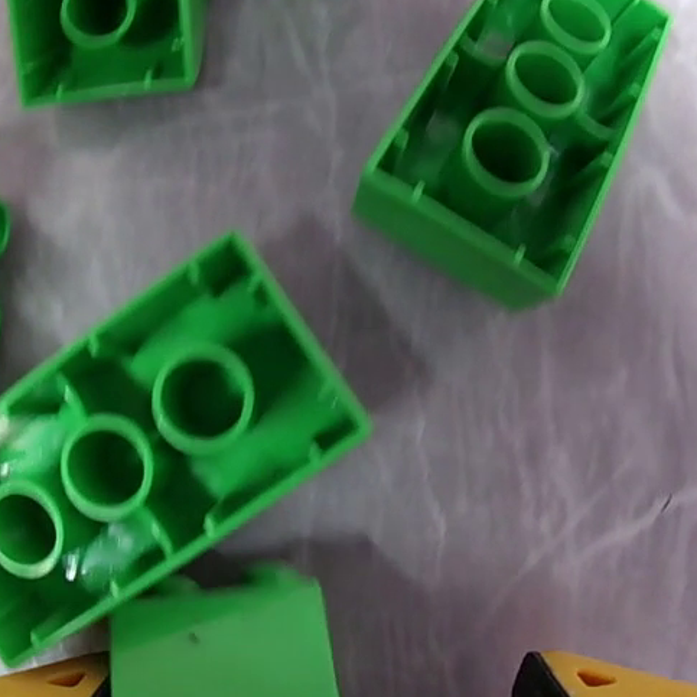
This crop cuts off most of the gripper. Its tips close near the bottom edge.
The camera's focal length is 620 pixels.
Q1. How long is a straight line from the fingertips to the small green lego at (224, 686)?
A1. 2.5 cm

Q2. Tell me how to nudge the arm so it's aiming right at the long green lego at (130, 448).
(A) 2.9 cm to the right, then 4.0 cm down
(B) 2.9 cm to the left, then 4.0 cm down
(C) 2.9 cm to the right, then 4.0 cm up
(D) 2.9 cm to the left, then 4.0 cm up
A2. (D) 2.9 cm to the left, then 4.0 cm up

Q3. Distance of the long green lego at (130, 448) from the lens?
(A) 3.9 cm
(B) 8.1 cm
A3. (B) 8.1 cm

